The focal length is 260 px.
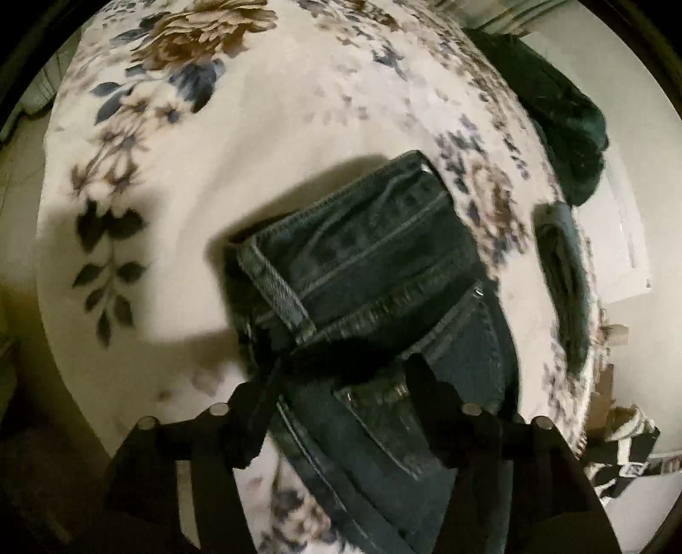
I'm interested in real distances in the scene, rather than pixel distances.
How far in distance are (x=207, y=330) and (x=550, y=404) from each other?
44.8 cm

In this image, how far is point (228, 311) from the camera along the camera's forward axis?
136 millimetres

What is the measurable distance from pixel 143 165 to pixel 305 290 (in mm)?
134

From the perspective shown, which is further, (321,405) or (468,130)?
(468,130)

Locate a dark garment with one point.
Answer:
(559, 114)

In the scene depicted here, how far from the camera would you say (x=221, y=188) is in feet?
0.439

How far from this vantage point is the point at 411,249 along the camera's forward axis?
0.153m

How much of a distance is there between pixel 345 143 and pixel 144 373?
204 mm

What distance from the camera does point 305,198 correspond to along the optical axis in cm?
15.7

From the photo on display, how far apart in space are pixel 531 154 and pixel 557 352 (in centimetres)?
43.8

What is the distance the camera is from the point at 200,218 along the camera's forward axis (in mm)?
129

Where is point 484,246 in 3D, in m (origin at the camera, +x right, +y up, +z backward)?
(0.132, 0.042, -0.220)

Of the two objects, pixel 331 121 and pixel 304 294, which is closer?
pixel 304 294

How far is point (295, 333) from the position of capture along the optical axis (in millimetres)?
133

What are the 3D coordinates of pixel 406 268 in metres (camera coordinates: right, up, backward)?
(0.036, 0.012, -0.151)

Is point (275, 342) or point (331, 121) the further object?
point (331, 121)

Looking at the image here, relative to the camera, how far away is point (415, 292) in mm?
151

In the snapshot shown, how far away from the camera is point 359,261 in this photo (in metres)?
0.142
